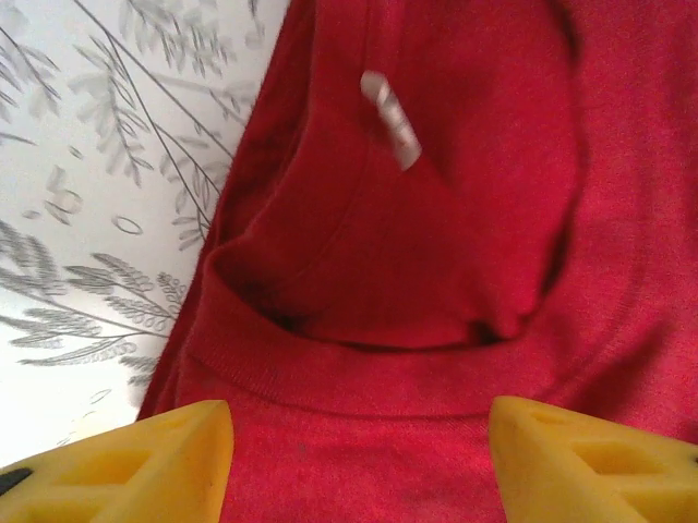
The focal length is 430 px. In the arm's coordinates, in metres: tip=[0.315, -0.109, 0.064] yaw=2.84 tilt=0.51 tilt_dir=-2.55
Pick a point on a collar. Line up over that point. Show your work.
Collar: at (360, 364)
Spot straight below the gripper: (329, 379)
Error right in the image ~ 0.010 m
Error up in the image ~ 0.003 m
Image right, in the arm's axes = (cos(yaw), sin(yaw)) = (cos(2.84), sin(2.84)) = (-0.955, 0.297)
Image up, in the arm's axes = (-sin(yaw), cos(yaw)) = (-0.297, -0.955)
Move = error right * image right + error up * image up = 0.010 * (-0.955, 0.297) + 0.003 * (-0.297, -0.955) = (-0.010, 0.000) m
Goal = tip + move = (0.315, -0.109) + (-0.010, 0.000) = (0.305, -0.109) m
Distance to move = sqrt((-0.010)**2 + 0.000**2) = 0.010 m
Already lined up (within 0.02 m)? 0.010 < 0.02, so yes
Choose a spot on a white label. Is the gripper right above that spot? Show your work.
White label: at (390, 121)
Spot straight below the gripper: (329, 379)
Error right in the image ~ 0.015 m
Error up in the image ~ 0.070 m
Image right, in the arm's axes = (cos(yaw), sin(yaw)) = (cos(2.84), sin(2.84)) = (-0.955, 0.297)
Image up, in the arm's axes = (-sin(yaw), cos(yaw)) = (-0.297, -0.955)
Move = error right * image right + error up * image up = 0.015 * (-0.955, 0.297) + 0.070 * (-0.297, -0.955) = (-0.035, -0.062) m
Goal = tip + move = (0.315, -0.109) + (-0.035, -0.062) = (0.280, -0.171) m
Distance to move = sqrt((-0.035)**2 + (-0.062)**2) = 0.071 m
Lined up (within 0.02 m)? 0.071 >= 0.02, so no
